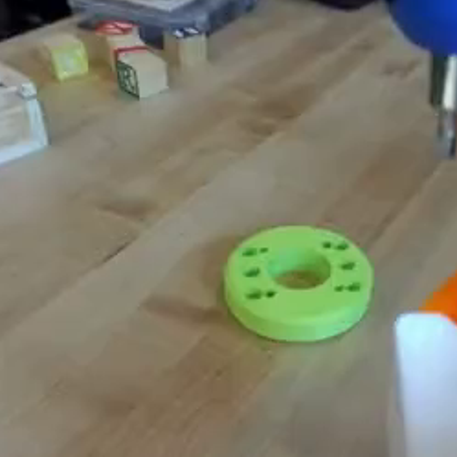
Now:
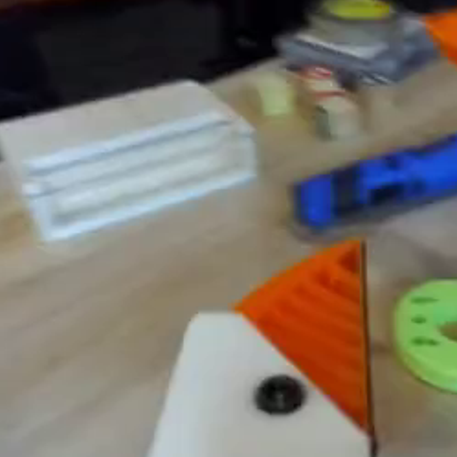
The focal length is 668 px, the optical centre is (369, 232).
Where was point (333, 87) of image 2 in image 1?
[135, 42]
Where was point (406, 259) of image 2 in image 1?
[231, 214]
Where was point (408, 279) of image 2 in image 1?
[235, 233]
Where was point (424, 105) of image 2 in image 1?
[238, 57]
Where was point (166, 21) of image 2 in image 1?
out of view
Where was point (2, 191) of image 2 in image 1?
out of view
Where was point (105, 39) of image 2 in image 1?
out of view
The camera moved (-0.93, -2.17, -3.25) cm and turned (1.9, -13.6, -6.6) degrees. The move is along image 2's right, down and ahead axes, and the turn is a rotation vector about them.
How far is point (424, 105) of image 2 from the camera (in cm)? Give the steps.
Match in image 1: (238, 57)
Lens distortion: small
With the camera's turn undone = (238, 57) rotated by (-1.9, 13.6, 6.6) degrees = (417, 78)
Disparity in y = 78 − 105 = -27 px
Pixels from centre = 78 − 232 = -154 px
Depth = (focal length × move down − pixels from centre × move ahead) / disparity = (668 × (-2.17) − (-154) × (-3.25)) / (-27) = (-1449.56 − 500.5) / (-27) = -1950.06 / (-27) = 72.2 cm
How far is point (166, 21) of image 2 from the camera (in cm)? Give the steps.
Match in image 1: out of view, so can't triangulate
Estimated depth ≈ 336.9 cm
